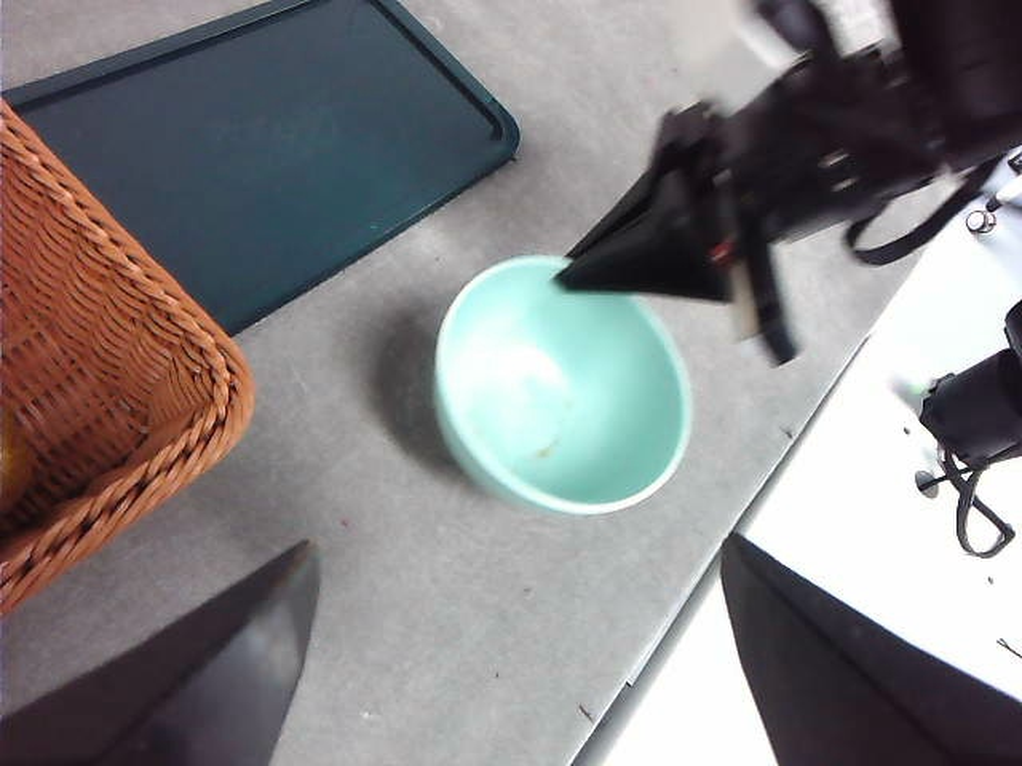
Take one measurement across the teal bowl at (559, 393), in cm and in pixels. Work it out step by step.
True span ≈ 12.6 cm
Edges: (440, 325), (679, 461)
Span in pixels = √((679 - 440)² + (461 - 325)²) = 275 px
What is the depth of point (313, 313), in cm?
37.1
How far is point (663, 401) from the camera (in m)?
0.361
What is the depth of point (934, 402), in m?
0.505
